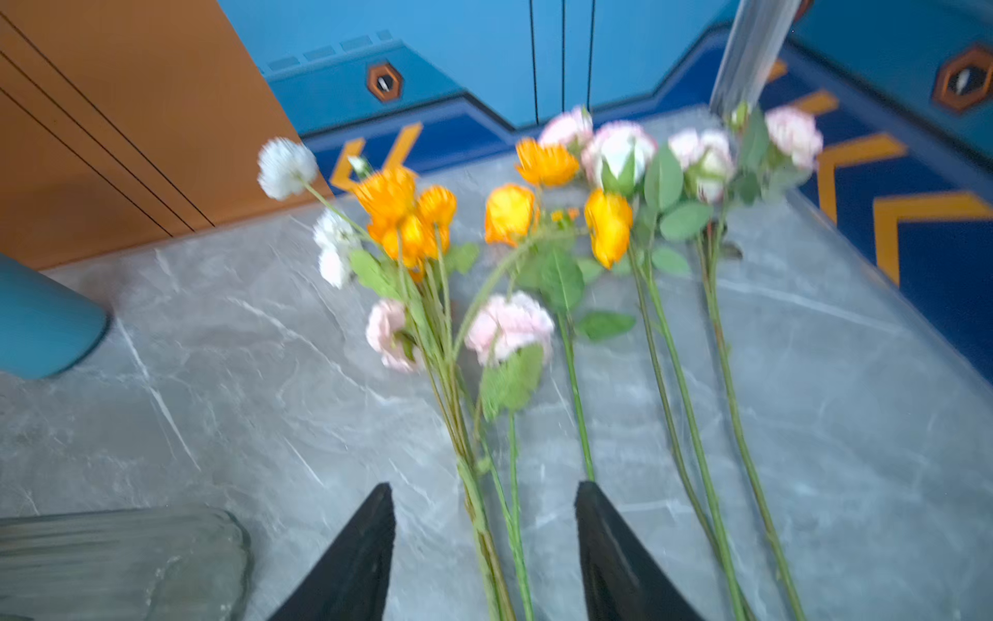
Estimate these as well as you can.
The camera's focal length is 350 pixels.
| estimated 3D distance, the flower stem at column 563, row 315 to the white rose at column 794, row 134 | 11.0 inches |
| the white rose at column 794, row 134 span across | 2.3 inches |
